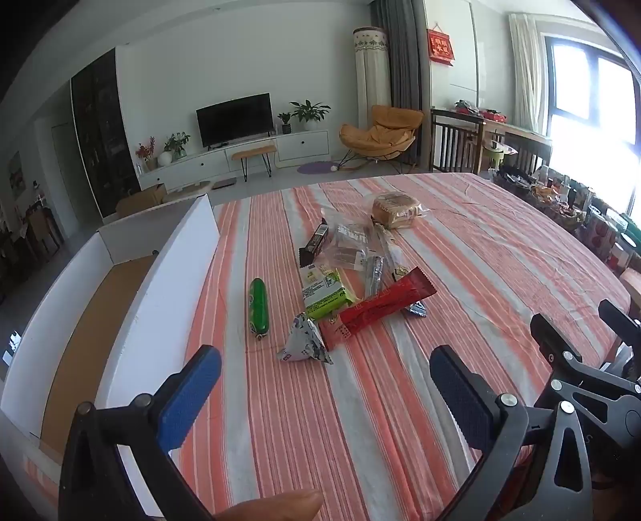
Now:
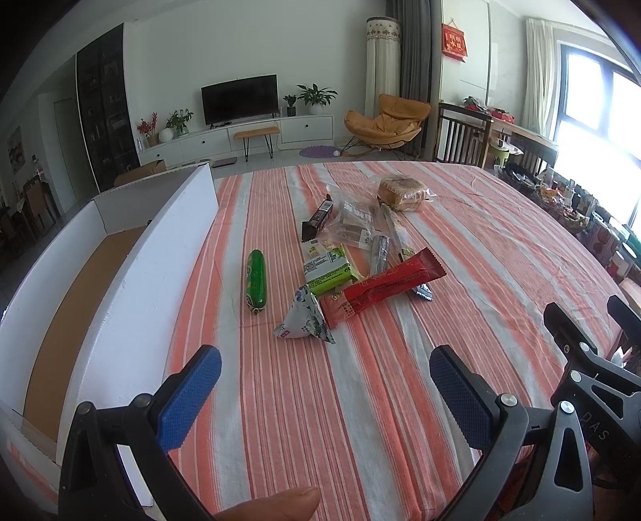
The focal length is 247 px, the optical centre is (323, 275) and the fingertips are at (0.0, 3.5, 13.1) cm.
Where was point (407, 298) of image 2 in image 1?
[401, 316]
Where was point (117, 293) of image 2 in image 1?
[131, 328]
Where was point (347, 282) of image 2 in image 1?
[343, 305]
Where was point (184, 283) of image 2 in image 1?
[192, 312]
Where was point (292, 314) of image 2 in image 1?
[292, 340]
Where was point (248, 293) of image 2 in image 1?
[251, 321]
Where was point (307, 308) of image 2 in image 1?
[305, 333]
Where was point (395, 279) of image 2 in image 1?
[387, 301]
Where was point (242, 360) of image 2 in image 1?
[249, 383]
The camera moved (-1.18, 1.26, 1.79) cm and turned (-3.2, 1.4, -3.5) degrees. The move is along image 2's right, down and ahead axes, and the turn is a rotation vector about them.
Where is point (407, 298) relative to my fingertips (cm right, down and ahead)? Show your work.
In image 1: (401, 316)
Lens distortion: small
Corrected for the turn = (401, 316) rotated by (3.2, -1.4, 3.5) degrees = (392, 306)
Shift in x = 392 - 407 = -15 px
Pixels from centre = 392 - 323 = 69 px
Depth = (focal length * move right - pixels from centre * move ahead) / shift = (247 * (-1.18) - 69 * 1.79) / (-15) = (-291.46 - 123.51) / (-15) = -414.97 / (-15) = 27.7 cm
Right of the camera ~ 9.8 cm
Down from the camera ~ 2.7 cm
From the fingertips = (right, down, depth) - fingertips = (9.8, 2.7, 27.7) - (0.0, 3.5, 13.1) = (9.8, -0.8, 14.6) cm
Between the fingers? no
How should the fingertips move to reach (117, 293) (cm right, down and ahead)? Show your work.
In image 1: (131, 328)
Lens distortion: too large to triangulate
Estimated depth ~ 14.8 cm
Right of the camera ~ -16.7 cm
Down from the camera ~ 1.5 cm
From the fingertips = (right, down, depth) - fingertips = (-16.7, 1.5, 14.8) - (0.0, 3.5, 13.1) = (-16.7, -2.0, 1.7) cm
Between the fingers? no
